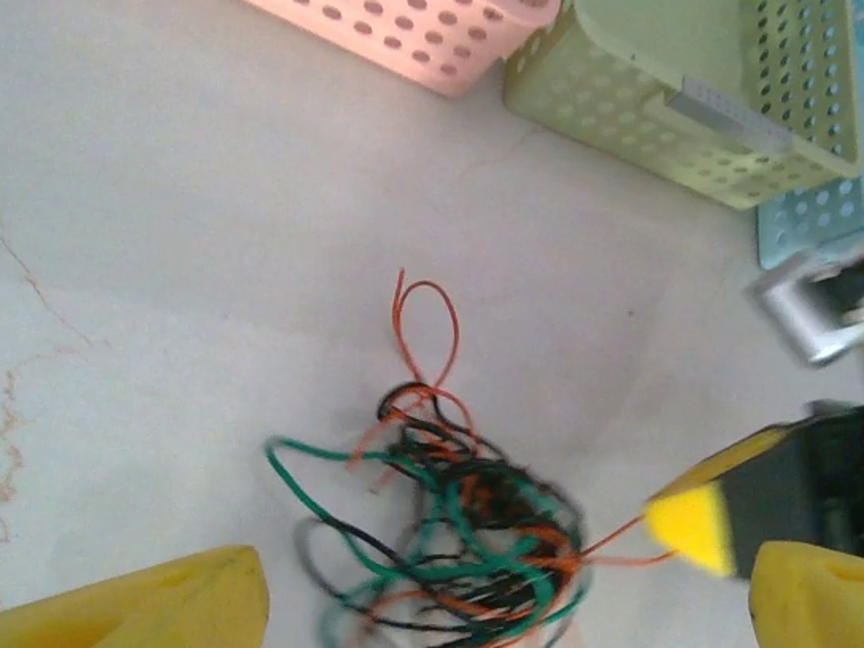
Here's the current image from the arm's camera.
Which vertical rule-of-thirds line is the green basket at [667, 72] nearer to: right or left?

right

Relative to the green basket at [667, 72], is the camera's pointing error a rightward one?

no

